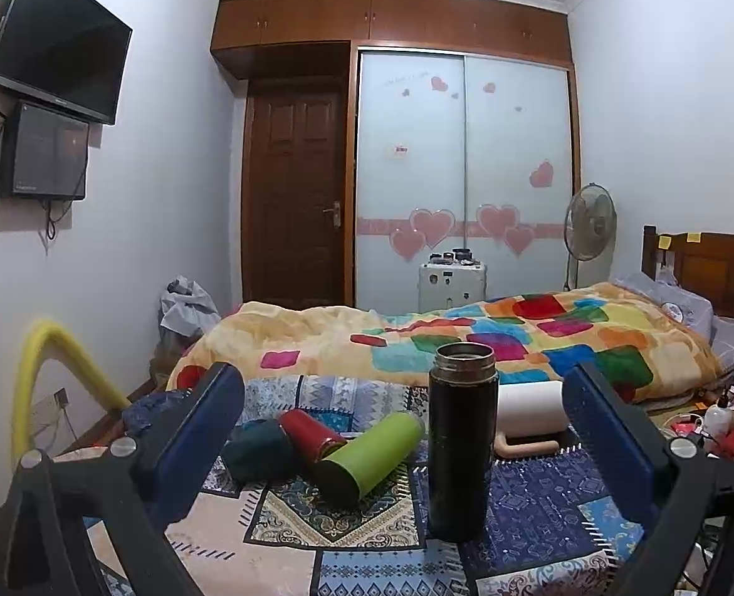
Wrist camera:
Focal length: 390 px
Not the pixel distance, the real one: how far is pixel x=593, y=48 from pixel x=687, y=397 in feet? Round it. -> Roughly 7 ft
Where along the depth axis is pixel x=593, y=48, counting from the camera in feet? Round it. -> Roughly 6 ft
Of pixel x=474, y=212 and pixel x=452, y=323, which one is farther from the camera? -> Pixel x=474, y=212
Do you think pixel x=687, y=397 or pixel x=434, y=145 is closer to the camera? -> Pixel x=687, y=397
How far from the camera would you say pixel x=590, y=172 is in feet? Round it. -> Roughly 7 ft
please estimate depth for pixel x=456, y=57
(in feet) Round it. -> Roughly 7 ft
